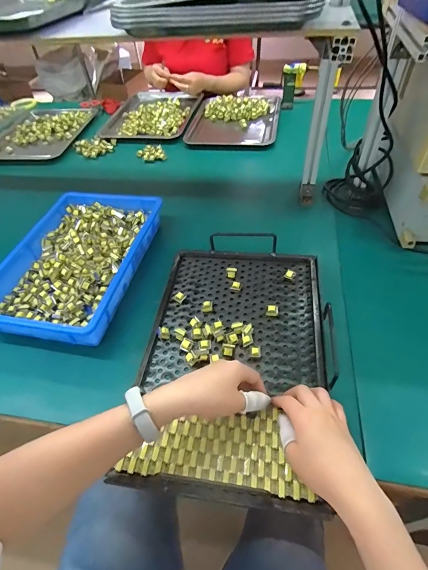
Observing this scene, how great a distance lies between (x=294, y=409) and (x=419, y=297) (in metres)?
0.325

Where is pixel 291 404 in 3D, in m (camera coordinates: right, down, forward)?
(0.093, 0.144, 0.394)

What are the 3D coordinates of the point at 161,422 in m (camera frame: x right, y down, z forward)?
(-0.059, 0.154, 0.365)

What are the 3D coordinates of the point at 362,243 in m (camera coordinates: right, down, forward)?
(0.306, -0.086, 0.677)

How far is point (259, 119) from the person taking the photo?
110.5cm

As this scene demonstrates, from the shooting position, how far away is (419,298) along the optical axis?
54.8 centimetres

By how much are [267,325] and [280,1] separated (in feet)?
1.472

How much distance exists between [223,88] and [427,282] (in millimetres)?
1040

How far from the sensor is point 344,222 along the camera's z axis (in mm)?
725

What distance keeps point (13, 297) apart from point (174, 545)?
49.9 cm

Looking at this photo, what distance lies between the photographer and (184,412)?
36.8 cm

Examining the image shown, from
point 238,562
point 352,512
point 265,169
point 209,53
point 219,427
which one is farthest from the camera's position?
point 209,53

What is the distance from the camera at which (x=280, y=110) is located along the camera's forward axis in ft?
3.591

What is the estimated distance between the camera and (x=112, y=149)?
1.000 metres

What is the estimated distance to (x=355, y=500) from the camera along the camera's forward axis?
0.314 metres

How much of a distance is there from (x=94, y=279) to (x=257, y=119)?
82.1cm

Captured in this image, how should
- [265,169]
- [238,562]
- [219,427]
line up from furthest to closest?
[265,169] → [238,562] → [219,427]

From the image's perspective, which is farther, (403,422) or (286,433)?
(403,422)

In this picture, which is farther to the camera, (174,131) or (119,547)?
(174,131)

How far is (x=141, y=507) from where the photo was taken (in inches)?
18.91

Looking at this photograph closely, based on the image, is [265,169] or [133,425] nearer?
[133,425]

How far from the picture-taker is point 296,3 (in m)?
0.419

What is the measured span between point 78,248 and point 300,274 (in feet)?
1.439
